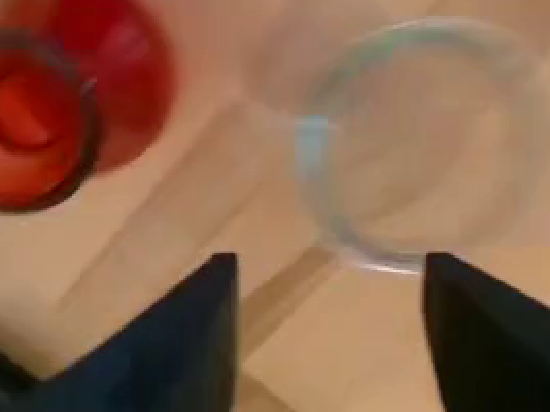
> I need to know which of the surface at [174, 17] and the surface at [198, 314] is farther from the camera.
surface at [174, 17]
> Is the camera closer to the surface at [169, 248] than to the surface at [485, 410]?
no
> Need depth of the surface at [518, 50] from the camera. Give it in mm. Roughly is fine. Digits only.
254
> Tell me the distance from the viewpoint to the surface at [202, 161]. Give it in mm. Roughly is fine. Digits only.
255
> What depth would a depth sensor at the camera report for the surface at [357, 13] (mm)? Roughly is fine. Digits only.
243
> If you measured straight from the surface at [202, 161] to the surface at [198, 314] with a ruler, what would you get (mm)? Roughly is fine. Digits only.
177
